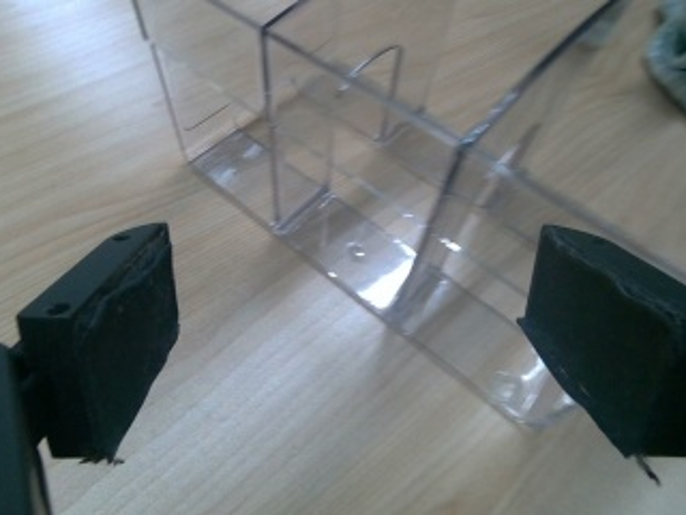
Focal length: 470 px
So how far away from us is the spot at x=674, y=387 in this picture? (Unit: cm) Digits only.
7.1
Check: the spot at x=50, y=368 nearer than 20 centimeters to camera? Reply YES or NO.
YES
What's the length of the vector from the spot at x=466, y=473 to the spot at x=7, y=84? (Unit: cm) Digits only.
36.7
